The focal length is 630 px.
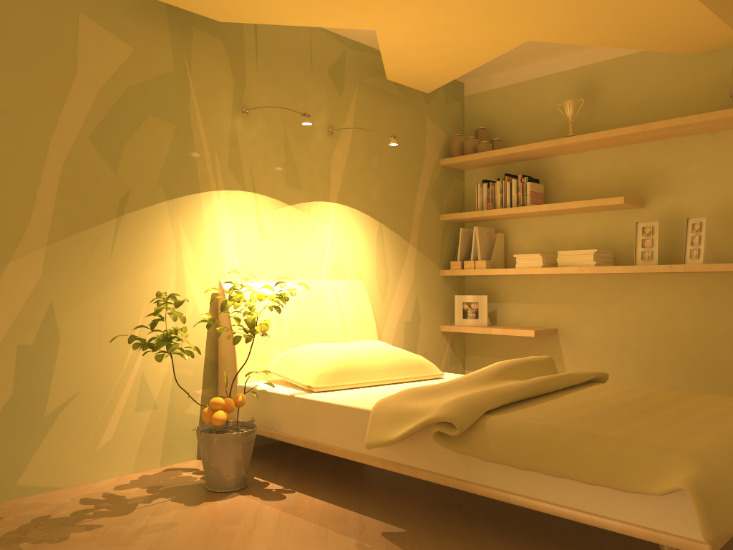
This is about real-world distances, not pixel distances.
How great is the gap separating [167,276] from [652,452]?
2.24 meters

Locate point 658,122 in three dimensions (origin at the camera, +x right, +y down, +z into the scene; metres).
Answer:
(1.62, -0.85, 3.53)

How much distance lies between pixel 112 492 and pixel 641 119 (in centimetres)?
354

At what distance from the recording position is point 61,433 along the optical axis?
2692mm

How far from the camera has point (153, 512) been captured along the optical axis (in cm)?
241

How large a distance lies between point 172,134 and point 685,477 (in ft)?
8.47

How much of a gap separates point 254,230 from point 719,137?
2658 mm

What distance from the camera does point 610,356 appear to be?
4.01m

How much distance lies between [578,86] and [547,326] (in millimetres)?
1604

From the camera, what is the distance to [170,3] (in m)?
2.91

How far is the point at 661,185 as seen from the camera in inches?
150

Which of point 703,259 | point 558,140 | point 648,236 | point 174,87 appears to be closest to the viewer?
point 174,87

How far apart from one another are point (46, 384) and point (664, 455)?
2.34 meters

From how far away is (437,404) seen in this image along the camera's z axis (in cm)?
234

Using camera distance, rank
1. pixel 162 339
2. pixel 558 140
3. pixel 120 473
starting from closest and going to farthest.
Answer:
pixel 162 339
pixel 120 473
pixel 558 140

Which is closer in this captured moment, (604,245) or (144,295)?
(144,295)

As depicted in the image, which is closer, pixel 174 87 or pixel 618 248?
pixel 174 87

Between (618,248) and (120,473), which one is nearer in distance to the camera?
(120,473)

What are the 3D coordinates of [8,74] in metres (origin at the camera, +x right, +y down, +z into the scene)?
(-1.45, -0.81, 2.57)

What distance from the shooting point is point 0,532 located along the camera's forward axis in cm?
222

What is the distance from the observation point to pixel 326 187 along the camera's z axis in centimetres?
379

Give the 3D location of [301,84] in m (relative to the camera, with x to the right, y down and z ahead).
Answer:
(-0.38, -1.10, 3.67)

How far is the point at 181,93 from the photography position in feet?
10.2
